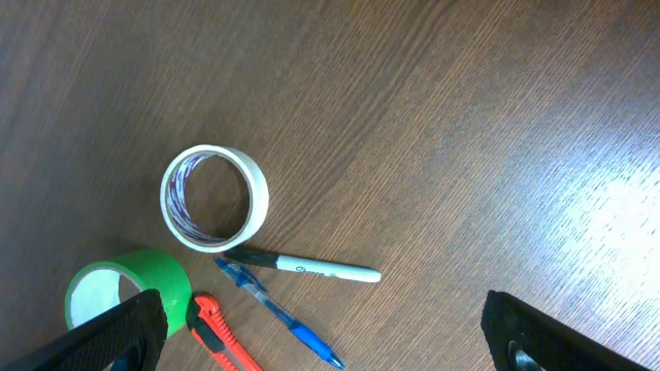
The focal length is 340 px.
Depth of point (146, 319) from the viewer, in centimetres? 8
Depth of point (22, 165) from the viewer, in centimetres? 35
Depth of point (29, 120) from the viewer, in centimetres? 34
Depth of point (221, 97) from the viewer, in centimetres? 30
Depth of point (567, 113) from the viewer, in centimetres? 25
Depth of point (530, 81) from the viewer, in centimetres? 25
